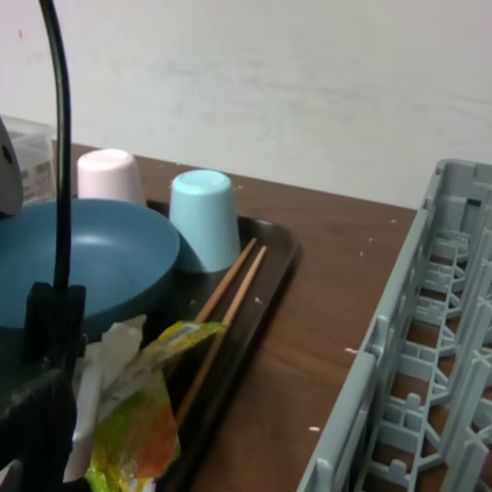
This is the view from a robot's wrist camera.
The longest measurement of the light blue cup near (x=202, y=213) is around 10 cm.
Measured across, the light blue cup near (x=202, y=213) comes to 6 cm.
